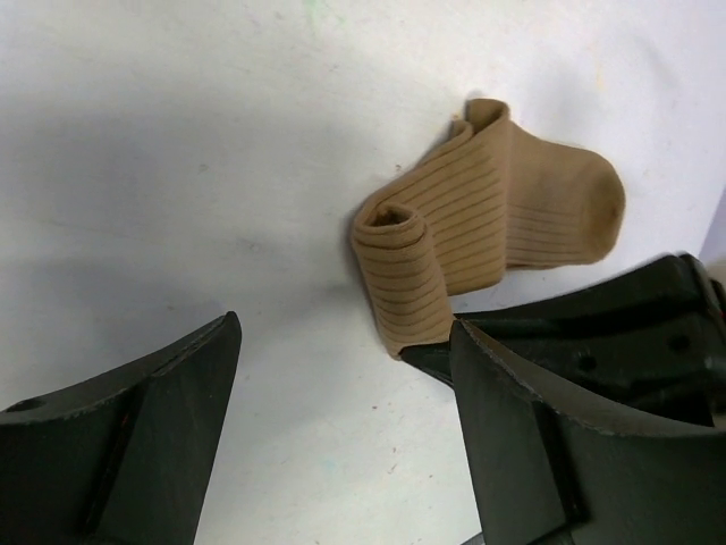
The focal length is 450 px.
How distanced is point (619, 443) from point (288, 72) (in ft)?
0.48

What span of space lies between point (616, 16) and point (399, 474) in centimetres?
32.0

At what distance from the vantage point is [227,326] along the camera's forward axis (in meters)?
0.14

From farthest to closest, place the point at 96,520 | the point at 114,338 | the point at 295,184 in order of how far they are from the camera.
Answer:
the point at 295,184, the point at 114,338, the point at 96,520

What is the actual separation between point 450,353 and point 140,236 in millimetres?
107

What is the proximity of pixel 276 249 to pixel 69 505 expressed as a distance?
0.11 metres

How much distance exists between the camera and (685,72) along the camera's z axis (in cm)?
37.7

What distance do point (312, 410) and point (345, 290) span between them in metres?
0.06

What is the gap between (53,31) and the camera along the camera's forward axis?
110 mm

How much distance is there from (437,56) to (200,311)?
14.6 centimetres

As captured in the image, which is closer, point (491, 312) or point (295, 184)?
point (295, 184)

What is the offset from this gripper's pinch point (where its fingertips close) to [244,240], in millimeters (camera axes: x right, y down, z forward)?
(-37, -30, 12)

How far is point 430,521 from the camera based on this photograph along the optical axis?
0.32m

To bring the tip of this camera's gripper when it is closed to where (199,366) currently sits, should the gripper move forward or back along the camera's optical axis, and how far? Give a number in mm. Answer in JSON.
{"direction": "back", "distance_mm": 36}

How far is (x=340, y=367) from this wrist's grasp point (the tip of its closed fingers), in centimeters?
6.9

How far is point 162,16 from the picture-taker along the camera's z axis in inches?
4.88

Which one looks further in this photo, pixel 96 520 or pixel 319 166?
pixel 319 166

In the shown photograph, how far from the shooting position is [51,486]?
2.41 inches

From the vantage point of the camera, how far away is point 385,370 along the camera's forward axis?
0.775 feet

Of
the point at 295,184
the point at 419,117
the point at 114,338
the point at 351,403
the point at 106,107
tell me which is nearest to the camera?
the point at 106,107

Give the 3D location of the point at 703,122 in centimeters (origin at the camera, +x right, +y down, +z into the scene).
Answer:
(34.8, -15.6, 44.6)

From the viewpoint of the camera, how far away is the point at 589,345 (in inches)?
7.14

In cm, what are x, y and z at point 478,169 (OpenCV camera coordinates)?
(5.4, -4.9, 20.4)

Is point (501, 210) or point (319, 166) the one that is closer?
point (319, 166)

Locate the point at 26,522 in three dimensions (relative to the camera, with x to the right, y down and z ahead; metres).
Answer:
(-0.046, 0.034, 0.061)

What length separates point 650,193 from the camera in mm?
410

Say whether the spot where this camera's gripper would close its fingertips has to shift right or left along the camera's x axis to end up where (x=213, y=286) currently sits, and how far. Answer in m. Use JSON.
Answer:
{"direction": "left", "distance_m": 0.047}
